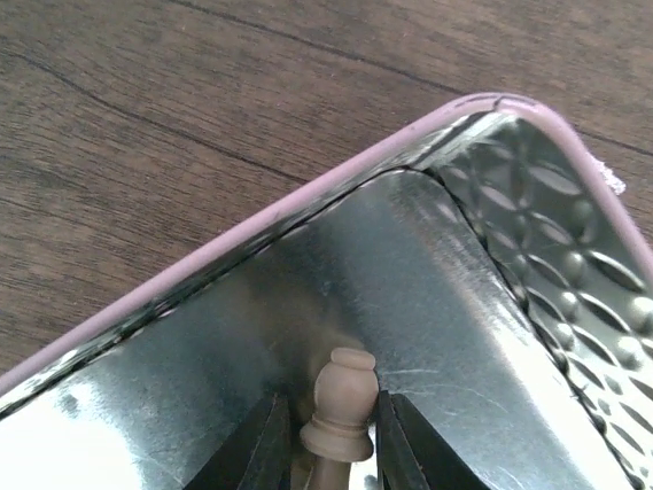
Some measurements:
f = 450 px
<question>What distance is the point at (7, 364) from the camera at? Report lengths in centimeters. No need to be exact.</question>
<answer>10 cm.</answer>
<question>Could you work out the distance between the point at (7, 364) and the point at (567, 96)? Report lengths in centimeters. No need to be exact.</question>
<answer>15 cm.</answer>
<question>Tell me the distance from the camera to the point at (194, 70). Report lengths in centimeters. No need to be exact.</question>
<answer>10 cm.</answer>
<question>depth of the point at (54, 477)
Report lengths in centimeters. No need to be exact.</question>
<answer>9 cm.</answer>
